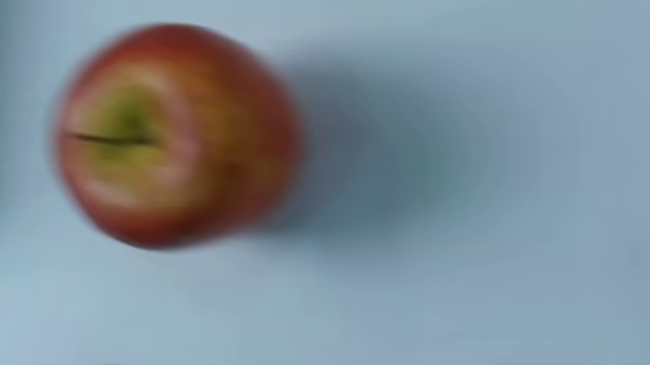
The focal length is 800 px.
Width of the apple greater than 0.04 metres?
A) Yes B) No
A
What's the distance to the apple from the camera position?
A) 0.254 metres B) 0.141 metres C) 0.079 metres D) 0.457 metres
A
